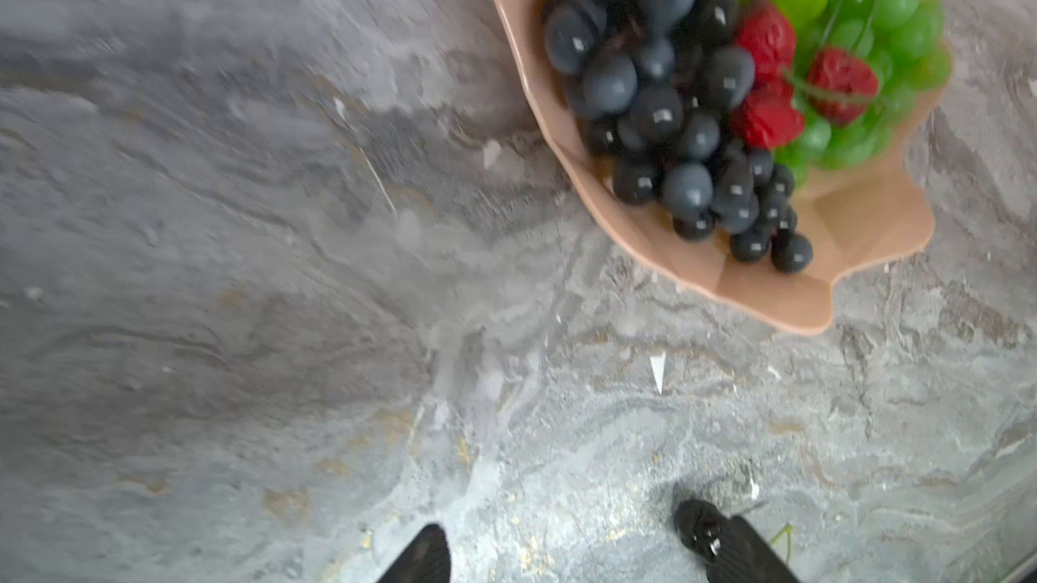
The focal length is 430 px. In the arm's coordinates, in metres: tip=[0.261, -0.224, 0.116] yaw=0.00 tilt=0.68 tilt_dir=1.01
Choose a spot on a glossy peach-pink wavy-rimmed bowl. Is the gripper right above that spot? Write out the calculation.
Glossy peach-pink wavy-rimmed bowl: at (862, 210)
Where the gripper would land: (483, 444)
Offset right in the picture ≈ 0.190 m
Offset up in the picture ≈ 0.107 m
Picture right, in the arm's axes = (cos(yaw), sin(yaw)) = (cos(0.00), sin(0.00)) = (1.000, 0.000)
Picture up, in the arm's axes = (-sin(yaw), cos(yaw)) = (0.000, 1.000)
Move = offset right * picture right + offset up * picture up = 0.190 * (1.000, 0.000) + 0.107 * (0.000, 1.000) = (0.190, 0.107) m
New position = tip + move = (0.261, -0.224) + (0.190, 0.107) = (0.451, -0.117) m
Distance to move = sqrt(0.190^2 + 0.107^2) = 0.218 m
Lined up (within 0.02 m)? 0.218 >= 0.02, so no
